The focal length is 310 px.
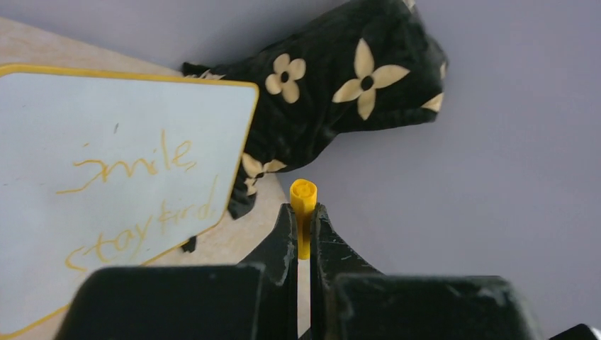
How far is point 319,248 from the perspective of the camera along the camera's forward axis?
3.52 inches

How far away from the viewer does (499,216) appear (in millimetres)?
707

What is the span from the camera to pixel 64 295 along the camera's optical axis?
34.1 cm

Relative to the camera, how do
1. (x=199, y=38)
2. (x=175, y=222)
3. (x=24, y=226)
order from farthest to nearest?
(x=199, y=38), (x=175, y=222), (x=24, y=226)

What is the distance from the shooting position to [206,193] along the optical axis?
50.9 cm

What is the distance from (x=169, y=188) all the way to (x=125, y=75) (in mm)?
174

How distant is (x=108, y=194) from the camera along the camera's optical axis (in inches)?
13.16

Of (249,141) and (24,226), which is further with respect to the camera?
(249,141)

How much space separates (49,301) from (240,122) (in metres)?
0.330

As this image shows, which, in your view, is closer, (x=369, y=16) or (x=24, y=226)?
(x=24, y=226)

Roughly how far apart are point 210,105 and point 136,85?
0.396 feet

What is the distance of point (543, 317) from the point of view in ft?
2.238

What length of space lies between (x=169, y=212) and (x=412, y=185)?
59.2 cm

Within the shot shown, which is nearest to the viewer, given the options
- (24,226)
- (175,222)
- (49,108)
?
(49,108)

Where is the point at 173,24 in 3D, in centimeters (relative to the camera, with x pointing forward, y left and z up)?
(66.7, 29.1, 32.0)

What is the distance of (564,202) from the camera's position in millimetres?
647

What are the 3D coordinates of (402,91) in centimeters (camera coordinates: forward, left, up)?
(65.7, -20.9, 17.0)

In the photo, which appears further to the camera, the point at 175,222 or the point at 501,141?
the point at 501,141

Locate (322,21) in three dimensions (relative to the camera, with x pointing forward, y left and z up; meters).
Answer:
(0.712, -0.040, 0.347)

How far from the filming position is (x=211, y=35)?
75.1 centimetres

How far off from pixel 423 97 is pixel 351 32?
20.9cm

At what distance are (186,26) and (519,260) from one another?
3.051 ft

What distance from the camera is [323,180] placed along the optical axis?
2.978 feet
